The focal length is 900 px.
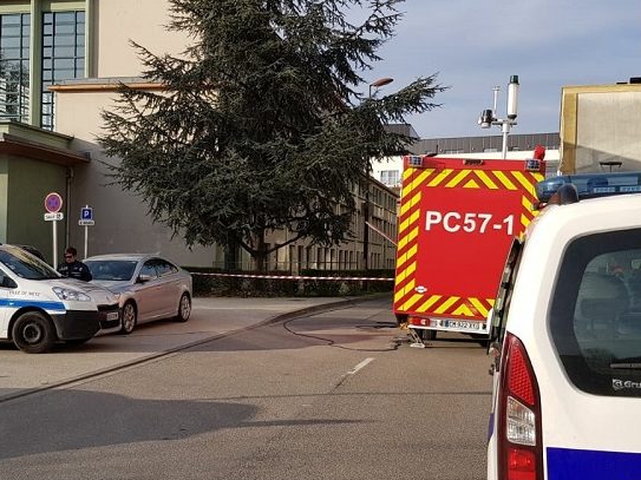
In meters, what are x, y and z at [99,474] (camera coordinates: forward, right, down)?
(6.28, -1.56, 1.66)

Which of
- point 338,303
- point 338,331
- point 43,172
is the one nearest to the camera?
point 338,331

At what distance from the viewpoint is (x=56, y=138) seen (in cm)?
3805

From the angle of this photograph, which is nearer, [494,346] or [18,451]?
[494,346]

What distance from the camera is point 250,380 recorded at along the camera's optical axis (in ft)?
36.4

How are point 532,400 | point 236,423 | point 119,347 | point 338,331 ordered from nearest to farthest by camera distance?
point 532,400, point 236,423, point 119,347, point 338,331

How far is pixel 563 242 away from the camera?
3243 millimetres

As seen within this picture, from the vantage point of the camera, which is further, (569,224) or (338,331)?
(338,331)

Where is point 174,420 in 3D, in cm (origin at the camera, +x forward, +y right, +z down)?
(838, -137, 169)

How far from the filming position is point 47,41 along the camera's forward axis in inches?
1848

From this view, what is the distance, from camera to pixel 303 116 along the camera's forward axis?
33223 millimetres

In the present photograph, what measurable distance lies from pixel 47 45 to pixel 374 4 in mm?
21088

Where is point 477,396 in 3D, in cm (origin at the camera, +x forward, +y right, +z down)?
(1006, 172, 173)

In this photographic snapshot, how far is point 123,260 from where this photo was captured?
58.5 ft

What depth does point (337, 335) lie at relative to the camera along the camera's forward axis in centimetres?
1773

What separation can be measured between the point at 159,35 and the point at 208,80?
13.1 metres

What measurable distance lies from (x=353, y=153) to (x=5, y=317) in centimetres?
1833

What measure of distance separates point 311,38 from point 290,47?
850 mm

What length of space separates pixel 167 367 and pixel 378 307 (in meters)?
17.3

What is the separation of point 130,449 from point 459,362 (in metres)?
7.12

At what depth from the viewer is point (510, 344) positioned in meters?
3.29

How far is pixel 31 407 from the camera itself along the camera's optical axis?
29.3 feet

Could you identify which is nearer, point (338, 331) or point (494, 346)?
point (494, 346)
